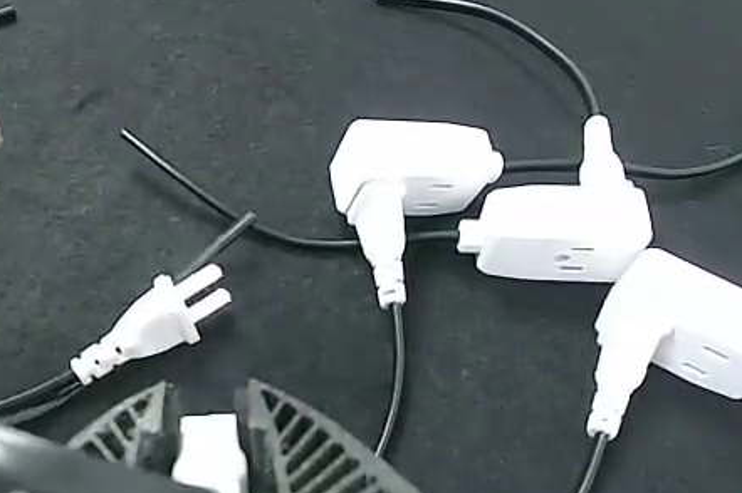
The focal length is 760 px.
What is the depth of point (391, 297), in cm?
23.5
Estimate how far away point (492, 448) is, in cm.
22.2
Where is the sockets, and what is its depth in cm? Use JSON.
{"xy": [556, 232], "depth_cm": 23.6}
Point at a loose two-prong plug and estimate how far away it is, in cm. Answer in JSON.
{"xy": [155, 322], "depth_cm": 22.4}
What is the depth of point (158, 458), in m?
0.115
